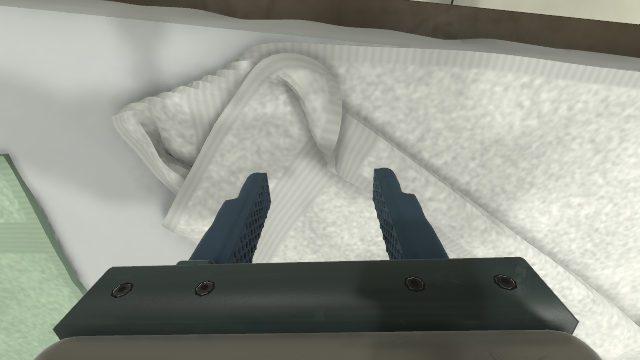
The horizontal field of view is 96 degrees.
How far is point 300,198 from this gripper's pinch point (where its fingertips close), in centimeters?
9.0

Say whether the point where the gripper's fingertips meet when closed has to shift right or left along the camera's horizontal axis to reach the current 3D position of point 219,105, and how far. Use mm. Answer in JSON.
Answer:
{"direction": "left", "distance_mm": 74}

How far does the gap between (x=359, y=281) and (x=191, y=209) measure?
7.59 inches

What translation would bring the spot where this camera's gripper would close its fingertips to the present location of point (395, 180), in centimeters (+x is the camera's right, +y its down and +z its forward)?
(3.7, -0.3, -2.1)

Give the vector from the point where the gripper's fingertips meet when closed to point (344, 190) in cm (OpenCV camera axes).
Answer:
(2.0, 0.6, 8.3)

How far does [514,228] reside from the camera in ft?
0.88

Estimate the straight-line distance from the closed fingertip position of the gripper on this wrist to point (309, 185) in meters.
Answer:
0.08

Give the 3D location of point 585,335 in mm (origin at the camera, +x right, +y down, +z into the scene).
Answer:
(268, 157, 292)

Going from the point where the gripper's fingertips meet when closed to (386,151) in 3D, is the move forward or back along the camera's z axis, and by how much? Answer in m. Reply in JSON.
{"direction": "forward", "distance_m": 0.055}

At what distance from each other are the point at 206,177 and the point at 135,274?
0.16 m

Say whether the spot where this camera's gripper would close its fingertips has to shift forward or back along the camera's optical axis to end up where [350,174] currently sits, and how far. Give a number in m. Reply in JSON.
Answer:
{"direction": "forward", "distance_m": 0.065}

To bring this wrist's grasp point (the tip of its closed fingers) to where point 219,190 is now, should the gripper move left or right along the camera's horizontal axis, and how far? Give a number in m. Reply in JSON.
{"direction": "left", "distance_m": 0.081}

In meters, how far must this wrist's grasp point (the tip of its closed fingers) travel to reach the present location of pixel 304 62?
0.08

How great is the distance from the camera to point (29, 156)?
0.25 metres

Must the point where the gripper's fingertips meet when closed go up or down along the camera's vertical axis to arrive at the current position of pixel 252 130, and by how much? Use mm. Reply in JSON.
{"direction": "up", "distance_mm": 42}

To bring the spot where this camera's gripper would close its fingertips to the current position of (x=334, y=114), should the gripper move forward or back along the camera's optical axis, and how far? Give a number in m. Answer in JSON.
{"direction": "forward", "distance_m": 0.027}

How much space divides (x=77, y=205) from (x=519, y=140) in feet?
1.28

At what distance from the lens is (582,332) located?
291 mm

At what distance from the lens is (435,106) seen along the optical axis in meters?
0.22

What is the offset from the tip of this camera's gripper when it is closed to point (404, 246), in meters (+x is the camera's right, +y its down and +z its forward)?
(0.029, 0.020, -0.064)
